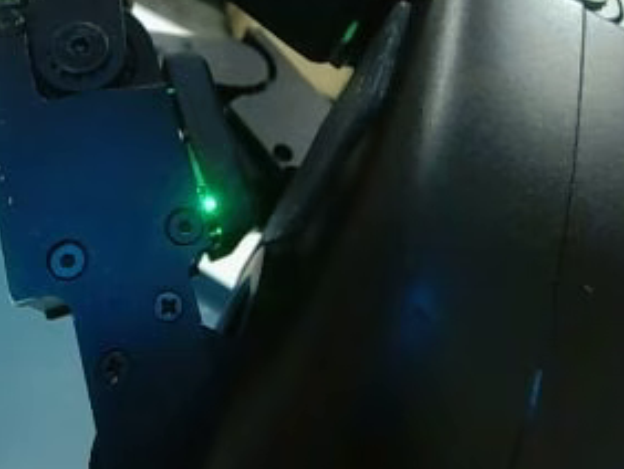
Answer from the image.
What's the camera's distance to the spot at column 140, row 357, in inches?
3.0 inches
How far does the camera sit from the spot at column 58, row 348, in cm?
25.4 centimetres
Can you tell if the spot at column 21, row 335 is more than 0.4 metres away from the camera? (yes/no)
No
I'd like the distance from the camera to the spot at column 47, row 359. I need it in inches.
9.8 inches
